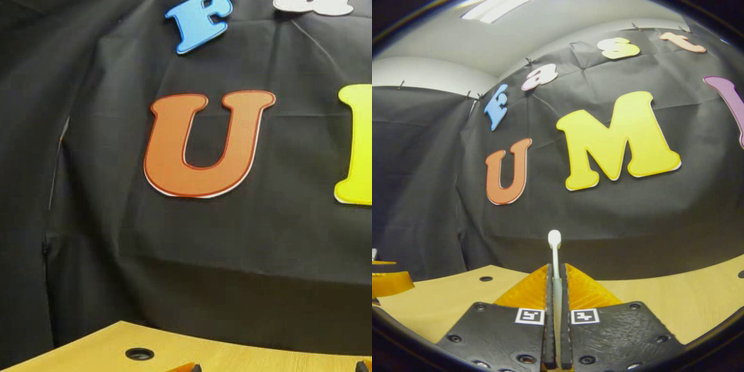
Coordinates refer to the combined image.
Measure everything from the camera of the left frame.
what is distance of the spot at [358, 230] to the camera
(in centimeters)
47.8
Estimate the distance between the camera and the spot at [233, 56]. (in centimeters)
69.4
Between the spot at [228, 141] and the spot at [223, 114], what's the distance in centimeters?
7.5
What distance separates the spot at [358, 230] from the spot at [95, 162] in centimeters?
56.7
The spot at [198, 73] — depth in centimeters?
71.5
the depth at the spot at [223, 114] in centimeters?
66.0
